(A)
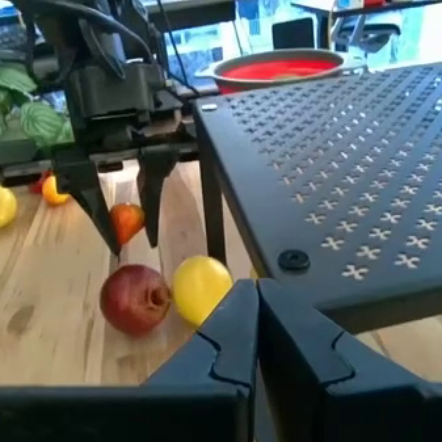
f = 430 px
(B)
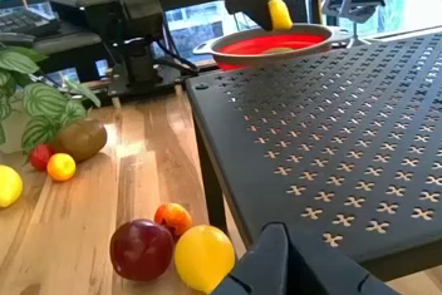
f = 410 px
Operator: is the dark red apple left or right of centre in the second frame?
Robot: left
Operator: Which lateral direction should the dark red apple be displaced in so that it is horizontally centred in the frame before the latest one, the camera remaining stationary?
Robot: right
